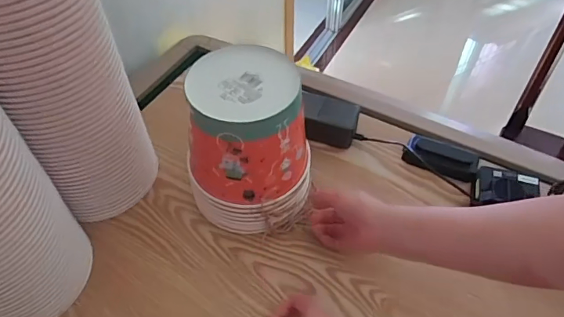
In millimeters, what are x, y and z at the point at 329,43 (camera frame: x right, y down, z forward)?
(222, -536, 2103)

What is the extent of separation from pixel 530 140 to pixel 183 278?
1.033m

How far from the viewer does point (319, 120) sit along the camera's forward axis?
678mm

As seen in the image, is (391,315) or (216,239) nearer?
(391,315)

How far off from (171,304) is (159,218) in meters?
0.126

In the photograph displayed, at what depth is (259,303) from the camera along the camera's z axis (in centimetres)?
54.7

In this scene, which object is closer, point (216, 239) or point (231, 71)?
point (231, 71)

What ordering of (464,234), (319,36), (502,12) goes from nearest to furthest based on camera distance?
(464,234), (319,36), (502,12)

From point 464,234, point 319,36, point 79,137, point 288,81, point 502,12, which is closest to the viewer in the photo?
point 464,234

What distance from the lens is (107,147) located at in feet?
1.968

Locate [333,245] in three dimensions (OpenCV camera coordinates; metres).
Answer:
(0.067, 0.113, 0.586)

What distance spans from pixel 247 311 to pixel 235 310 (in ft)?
0.047

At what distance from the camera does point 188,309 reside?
538 millimetres

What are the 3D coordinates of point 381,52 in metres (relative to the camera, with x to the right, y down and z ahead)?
(0.493, -0.524, 2.221)

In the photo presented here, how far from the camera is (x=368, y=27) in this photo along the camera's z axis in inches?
85.50

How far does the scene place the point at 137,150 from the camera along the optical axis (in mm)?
633

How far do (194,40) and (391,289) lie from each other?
61.3cm

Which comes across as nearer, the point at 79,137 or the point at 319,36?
the point at 79,137

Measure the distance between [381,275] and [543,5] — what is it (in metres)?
2.442

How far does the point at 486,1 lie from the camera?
2380 millimetres

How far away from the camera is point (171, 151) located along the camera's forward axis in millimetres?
699

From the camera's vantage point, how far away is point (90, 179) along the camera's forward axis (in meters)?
0.594

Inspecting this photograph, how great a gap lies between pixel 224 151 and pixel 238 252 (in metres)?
0.158
